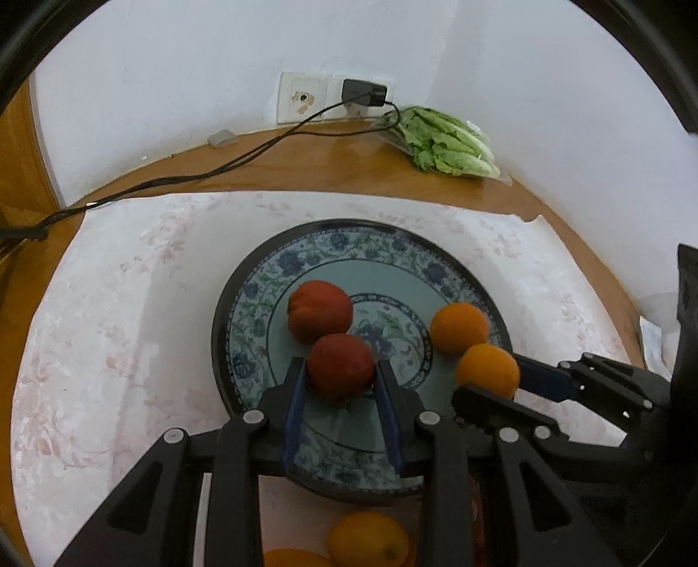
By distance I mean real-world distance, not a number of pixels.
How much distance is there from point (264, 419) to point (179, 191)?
24.0 centimetres

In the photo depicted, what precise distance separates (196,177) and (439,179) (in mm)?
305

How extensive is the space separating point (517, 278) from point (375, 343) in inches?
6.94

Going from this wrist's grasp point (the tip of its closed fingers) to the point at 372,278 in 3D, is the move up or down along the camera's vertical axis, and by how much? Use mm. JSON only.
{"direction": "up", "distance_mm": 48}

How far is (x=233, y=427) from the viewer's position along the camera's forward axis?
0.070 metres

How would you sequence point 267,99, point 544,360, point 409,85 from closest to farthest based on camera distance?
point 544,360 < point 267,99 < point 409,85

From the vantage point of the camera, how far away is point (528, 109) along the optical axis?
34.0cm

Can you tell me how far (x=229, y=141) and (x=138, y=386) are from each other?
0.316 metres

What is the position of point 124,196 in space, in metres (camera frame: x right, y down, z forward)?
(-0.221, -0.105, 0.196)

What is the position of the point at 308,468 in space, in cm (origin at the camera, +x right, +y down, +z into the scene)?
(-1.2, 7.0, 9.3)

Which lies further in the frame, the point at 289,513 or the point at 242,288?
the point at 242,288

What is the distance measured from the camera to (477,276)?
8.08 inches

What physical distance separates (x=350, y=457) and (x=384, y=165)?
32.6 centimetres

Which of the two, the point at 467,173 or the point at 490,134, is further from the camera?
the point at 490,134

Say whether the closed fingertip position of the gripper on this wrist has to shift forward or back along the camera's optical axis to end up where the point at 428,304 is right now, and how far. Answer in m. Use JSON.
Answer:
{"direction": "forward", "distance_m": 0.040}

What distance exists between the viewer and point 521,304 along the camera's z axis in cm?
19.9

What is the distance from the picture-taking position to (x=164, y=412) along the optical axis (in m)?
0.103

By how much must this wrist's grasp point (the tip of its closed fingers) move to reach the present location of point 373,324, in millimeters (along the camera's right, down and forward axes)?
(21, -19, 23)

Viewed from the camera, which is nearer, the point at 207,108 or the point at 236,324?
the point at 236,324

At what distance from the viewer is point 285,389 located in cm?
9.3

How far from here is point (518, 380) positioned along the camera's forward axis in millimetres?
107

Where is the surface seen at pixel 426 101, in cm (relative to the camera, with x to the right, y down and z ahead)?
(21.5, -47.9, 49.5)

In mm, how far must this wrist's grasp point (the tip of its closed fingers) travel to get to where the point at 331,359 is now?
26

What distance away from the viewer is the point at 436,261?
0.605 ft

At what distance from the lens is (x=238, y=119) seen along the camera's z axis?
0.959ft

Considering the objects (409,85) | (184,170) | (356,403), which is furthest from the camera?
(409,85)

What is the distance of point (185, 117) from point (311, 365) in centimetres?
33.8
